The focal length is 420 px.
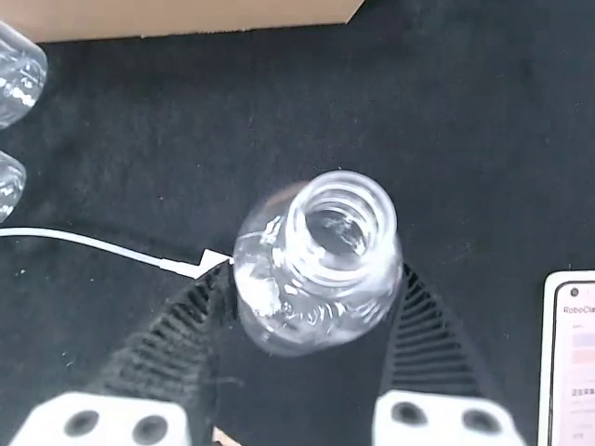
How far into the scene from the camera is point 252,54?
0.211 metres

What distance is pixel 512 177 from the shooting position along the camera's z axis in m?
0.233

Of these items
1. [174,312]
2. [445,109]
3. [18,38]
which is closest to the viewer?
[174,312]

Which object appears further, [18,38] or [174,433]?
[18,38]

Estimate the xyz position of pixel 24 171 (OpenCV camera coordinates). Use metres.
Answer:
(-0.117, -0.021, 0.185)

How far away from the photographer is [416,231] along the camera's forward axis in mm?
226

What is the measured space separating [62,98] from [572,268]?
281 millimetres

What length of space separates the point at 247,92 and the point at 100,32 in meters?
0.071

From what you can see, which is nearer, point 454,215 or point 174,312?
point 174,312

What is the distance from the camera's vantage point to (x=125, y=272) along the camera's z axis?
0.204 meters

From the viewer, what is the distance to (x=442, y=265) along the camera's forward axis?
22.8 centimetres

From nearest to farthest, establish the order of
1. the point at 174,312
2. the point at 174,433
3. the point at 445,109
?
the point at 174,433
the point at 174,312
the point at 445,109

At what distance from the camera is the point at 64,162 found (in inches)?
7.85

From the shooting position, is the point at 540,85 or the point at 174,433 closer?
the point at 174,433

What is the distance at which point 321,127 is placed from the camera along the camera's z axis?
0.216 meters

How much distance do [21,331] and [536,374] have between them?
26.9 centimetres

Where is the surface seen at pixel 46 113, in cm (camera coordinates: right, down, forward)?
(-11.5, -4.9, 19.8)

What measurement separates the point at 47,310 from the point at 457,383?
18.7 centimetres

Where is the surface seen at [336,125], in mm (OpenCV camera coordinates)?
(23, -48, 217)

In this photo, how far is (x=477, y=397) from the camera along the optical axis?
82 millimetres

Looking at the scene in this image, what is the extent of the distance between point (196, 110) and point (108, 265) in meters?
0.086

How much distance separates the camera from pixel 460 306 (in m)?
0.231

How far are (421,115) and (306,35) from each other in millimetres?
73
